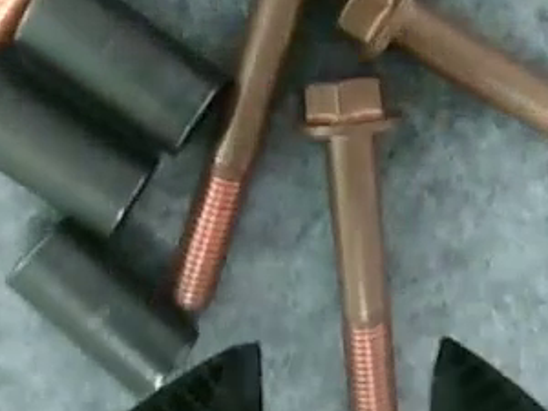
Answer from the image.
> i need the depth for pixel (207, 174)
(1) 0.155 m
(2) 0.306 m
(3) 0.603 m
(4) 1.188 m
1
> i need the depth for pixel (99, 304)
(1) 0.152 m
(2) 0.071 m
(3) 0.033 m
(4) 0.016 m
1
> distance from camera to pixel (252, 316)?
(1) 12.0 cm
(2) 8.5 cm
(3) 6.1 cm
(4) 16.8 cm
4
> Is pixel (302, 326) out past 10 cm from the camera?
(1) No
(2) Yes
2
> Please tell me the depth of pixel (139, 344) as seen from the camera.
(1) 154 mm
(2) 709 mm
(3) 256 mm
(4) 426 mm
1
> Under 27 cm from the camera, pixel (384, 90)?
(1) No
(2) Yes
2
